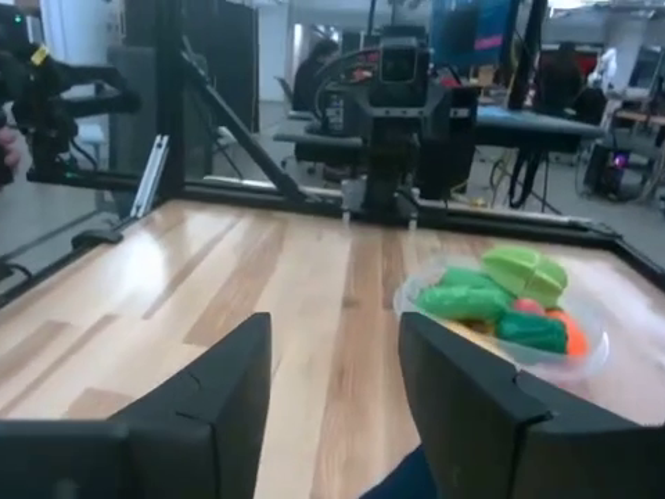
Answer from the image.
Q: Does the camera see the spot at pixel [196, 96] from a shorter distance than the spot at pixel [286, 291]? (Y/N)
A: N
Q: need distance the spot at pixel [21, 239] to the spot at pixel [578, 133]
A: 284.3 centimeters
Q: Checking: how far is the spot at pixel [416, 252] from my camera right now?
A: 64.9 centimeters
Q: Estimate depth: the spot at pixel [556, 233].
A: 75.2 centimeters
